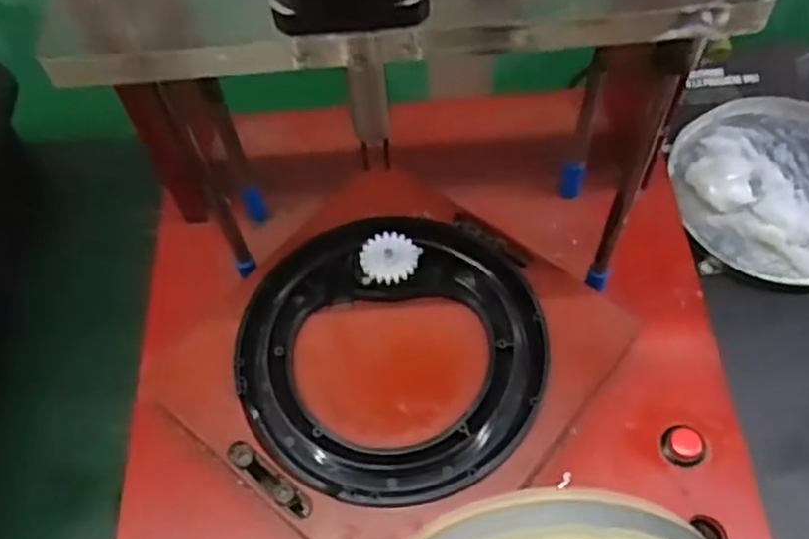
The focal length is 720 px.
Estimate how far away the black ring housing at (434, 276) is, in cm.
31.4
